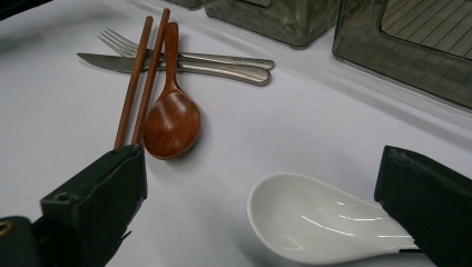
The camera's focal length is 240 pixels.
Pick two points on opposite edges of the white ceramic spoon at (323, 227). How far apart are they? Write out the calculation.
True size ≈ 6.6 cm
Edge pixels: (248, 197), (388, 253)
Size in pixels = √((388 - 248)² + (253 - 197)²) = 151 px
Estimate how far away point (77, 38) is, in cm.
32.7
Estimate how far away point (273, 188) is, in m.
0.122
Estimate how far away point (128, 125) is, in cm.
19.4
